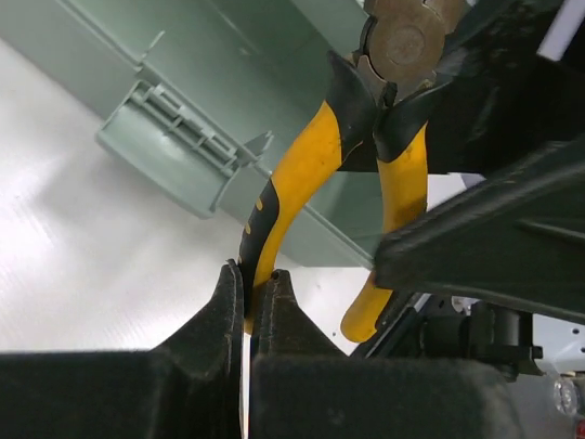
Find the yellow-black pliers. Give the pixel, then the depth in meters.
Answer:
(309, 166), 0.109 meters

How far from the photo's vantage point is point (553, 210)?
0.321 feet

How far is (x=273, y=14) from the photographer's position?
1.462ft

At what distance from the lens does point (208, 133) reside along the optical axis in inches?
11.11

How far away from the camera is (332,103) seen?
106mm

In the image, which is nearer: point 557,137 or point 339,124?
point 339,124

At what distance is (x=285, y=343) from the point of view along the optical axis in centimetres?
8.2

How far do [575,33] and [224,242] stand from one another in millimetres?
310

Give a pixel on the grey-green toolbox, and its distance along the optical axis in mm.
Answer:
(200, 69), 415 mm

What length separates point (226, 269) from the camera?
0.134 metres

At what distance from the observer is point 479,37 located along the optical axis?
13.9cm

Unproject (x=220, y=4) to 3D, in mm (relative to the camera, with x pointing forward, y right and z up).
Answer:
(440, -75, 223)

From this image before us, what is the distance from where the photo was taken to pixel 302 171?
11.0cm

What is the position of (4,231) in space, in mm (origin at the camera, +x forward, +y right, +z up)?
(285, -200, -8)

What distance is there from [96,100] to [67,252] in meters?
0.117

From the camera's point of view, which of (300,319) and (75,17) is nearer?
(300,319)

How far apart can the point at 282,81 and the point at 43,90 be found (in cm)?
24.8

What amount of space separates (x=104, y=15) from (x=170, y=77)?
73 millimetres

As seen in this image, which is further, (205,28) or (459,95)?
(205,28)
